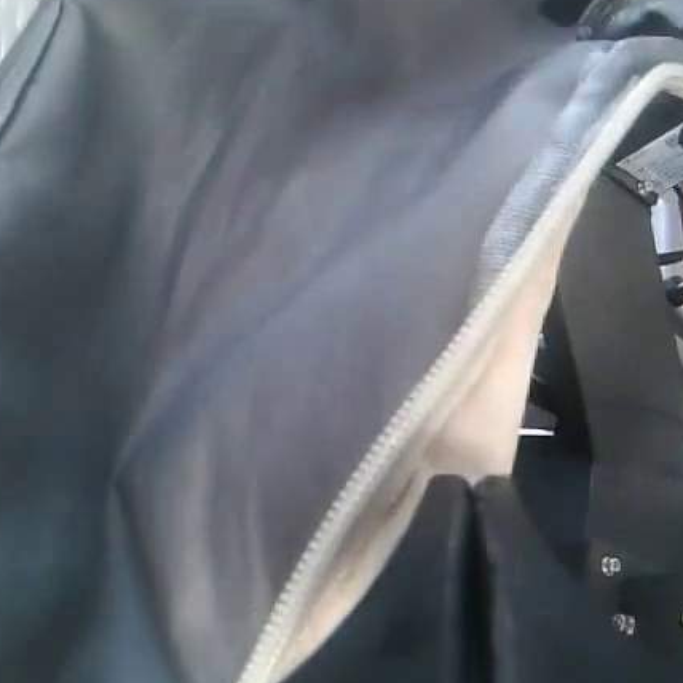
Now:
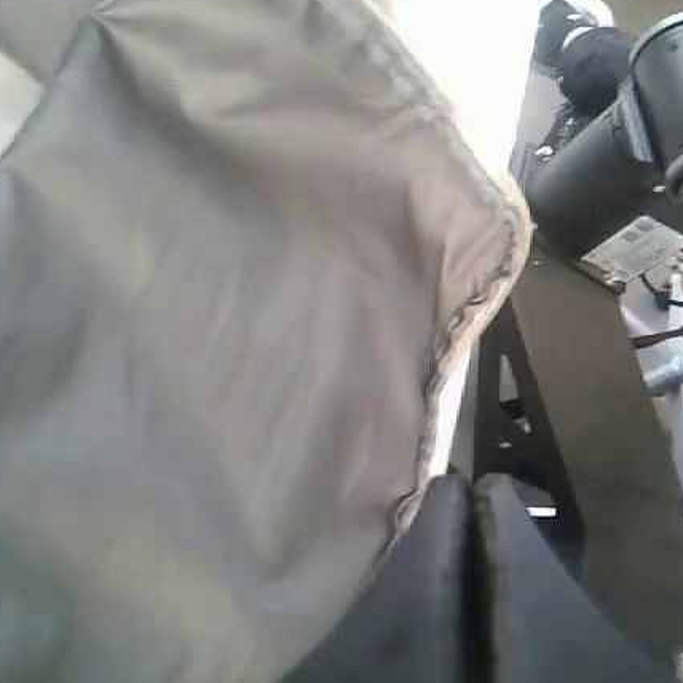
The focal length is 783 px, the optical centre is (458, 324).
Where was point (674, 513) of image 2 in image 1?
[680, 435]
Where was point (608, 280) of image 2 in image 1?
[641, 189]
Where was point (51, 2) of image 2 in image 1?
out of view
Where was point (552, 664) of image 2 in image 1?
on the gripper
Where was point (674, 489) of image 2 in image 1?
out of view
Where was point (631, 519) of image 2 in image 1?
[640, 439]
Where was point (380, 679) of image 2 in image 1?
on the gripper
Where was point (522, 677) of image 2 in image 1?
on the gripper
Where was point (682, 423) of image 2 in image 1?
hidden
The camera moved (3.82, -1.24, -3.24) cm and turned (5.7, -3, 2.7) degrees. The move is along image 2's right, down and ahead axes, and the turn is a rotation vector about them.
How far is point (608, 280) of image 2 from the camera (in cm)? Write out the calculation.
Same point in image 1: (641, 189)
Lens distortion: small
Without the rotation = (641, 189) rotated by (-5.7, 3, -2.7) degrees = (677, 257)
Disparity in x = 677 − 608 = 69 px
Pixels from centre = 677 − 458 = 219 px
Depth = (focal length × move right − pixels from centre × move ahead) / disparity = (783 × 3.82 − 219 × (-3.24)) / 69 = (2991.06 − (-709.56)) / 69 = 3700.62 / 69 = 53.6 cm
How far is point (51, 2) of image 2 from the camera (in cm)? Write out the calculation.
Same point in image 1: out of view, so can't triangulate
Depth ≈ 29.4 cm
